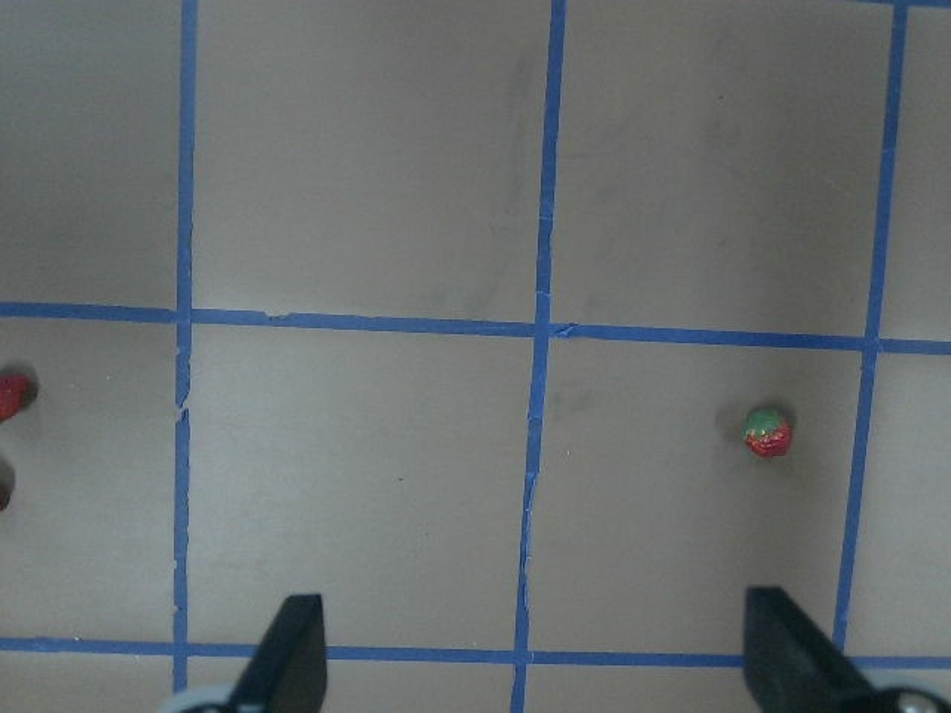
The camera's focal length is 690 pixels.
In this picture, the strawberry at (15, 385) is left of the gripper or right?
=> Left.
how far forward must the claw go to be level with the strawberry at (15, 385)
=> The strawberry at (15, 385) is 29.1 centimeters ahead.
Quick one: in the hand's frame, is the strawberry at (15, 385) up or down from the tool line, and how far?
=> You need 1.0 centimeters up.
